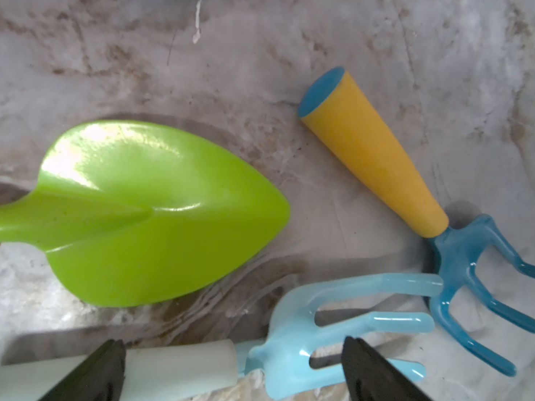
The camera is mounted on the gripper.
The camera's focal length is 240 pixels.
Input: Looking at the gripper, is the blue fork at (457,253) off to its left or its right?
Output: Right for the blue fork at (457,253).
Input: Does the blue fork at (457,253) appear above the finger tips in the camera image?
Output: Yes.
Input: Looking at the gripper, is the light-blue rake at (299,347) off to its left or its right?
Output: Right for the light-blue rake at (299,347).
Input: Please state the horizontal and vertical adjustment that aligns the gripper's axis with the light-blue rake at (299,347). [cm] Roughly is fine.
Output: Go 3 cm right and 3 cm down.
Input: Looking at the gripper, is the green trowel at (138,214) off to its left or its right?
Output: Left for the green trowel at (138,214).
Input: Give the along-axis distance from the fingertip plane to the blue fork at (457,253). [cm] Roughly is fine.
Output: It's 6 cm.
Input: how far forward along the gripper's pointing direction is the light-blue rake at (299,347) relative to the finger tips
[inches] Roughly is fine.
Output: Approximately 1 in.
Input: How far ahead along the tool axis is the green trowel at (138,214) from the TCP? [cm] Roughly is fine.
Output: Around 3 cm forward.
